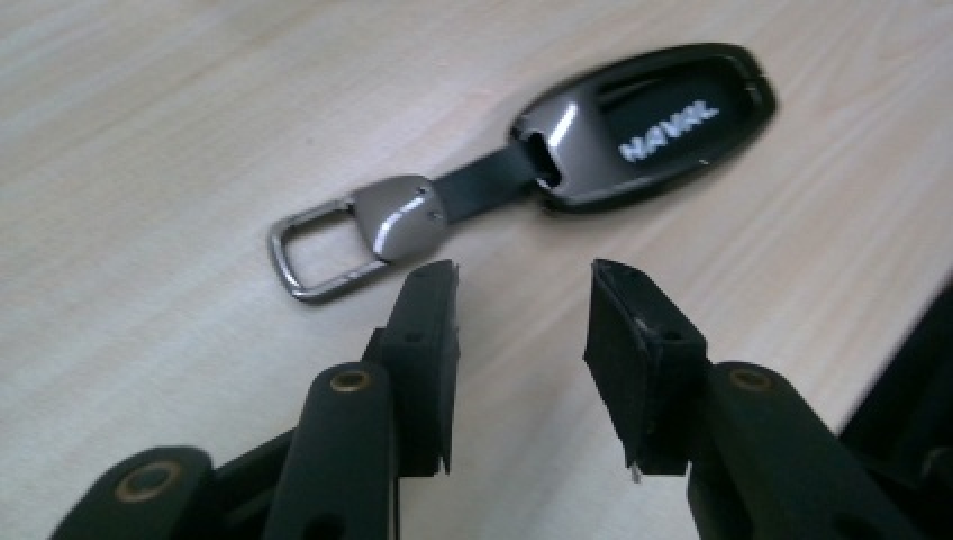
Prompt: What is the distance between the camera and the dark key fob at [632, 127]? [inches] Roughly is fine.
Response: 5 inches

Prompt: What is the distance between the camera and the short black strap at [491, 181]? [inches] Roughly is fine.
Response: 5 inches

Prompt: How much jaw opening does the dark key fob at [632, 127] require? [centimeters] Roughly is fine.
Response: 4 centimeters

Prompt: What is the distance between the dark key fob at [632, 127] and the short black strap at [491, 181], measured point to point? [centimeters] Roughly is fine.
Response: 4 centimeters

